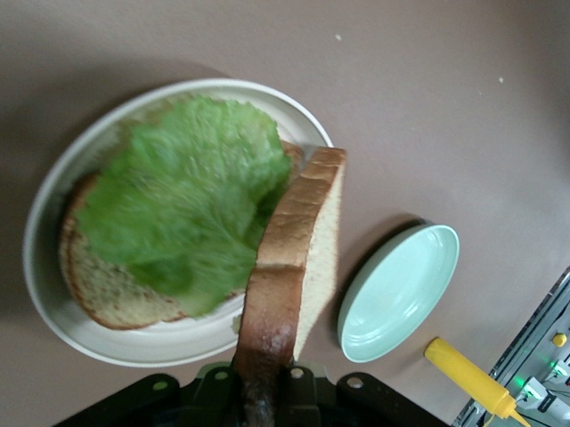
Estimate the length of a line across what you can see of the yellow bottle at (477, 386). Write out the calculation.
True size ~ 4.8 cm
Opposite edges: (470, 396), (488, 375)
Apparent size = sqrt((488 - 470)**2 + (396 - 375)**2) = 28 px
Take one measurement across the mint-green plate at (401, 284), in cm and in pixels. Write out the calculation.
True size ~ 19.3 cm
Opposite edges: (345, 354), (445, 226)
Apparent size = sqrt((445 - 345)**2 + (354 - 226)**2) = 162 px
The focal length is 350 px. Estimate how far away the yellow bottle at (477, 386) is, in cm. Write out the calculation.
Depth = focal length * true size / apparent size = 350 * 4.8 / 28 = 60.0 cm
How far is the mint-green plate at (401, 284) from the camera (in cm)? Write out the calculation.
Depth = focal length * true size / apparent size = 350 * 19.3 / 162 = 41.7 cm
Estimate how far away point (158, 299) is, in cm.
21.9
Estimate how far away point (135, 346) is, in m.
0.23
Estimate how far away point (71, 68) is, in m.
0.16
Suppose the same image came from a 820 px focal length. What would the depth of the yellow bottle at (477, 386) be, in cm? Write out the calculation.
Depth = focal length * true size / apparent size = 820 * 4.8 / 28 = 140.6 cm
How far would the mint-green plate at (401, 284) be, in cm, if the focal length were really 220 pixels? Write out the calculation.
Depth = focal length * true size / apparent size = 220 * 19.3 / 162 = 26.2 cm
